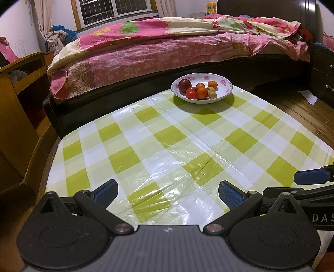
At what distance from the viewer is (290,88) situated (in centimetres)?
98.7

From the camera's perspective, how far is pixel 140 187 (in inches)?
10.11

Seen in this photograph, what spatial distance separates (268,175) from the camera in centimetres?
23.0

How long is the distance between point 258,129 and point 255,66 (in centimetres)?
49.8

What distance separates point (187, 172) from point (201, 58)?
432 mm

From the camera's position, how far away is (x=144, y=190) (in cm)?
25.1

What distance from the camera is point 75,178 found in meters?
0.28

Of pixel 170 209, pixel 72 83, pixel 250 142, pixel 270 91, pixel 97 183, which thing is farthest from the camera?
pixel 270 91

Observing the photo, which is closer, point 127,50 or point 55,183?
point 55,183

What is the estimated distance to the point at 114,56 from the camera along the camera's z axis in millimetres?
397

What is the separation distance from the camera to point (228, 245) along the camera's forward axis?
0.05 meters

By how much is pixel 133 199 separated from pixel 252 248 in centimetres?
22.3

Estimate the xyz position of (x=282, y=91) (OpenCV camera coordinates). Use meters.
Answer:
(0.935, -0.441, 0.963)

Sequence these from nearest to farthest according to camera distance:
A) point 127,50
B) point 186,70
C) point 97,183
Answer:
point 97,183, point 127,50, point 186,70

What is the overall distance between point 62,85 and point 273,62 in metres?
0.99

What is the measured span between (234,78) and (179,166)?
527 millimetres

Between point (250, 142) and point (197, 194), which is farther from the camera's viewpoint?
point (250, 142)

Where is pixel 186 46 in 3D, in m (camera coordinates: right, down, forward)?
(0.063, -0.334, 0.451)

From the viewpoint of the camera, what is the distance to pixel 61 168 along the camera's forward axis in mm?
304

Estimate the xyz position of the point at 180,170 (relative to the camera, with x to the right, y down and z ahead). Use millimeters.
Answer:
(22, 47, 272)

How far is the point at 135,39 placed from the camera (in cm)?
40.6

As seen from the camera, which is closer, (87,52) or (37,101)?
(87,52)

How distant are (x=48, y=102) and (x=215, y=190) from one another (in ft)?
1.60
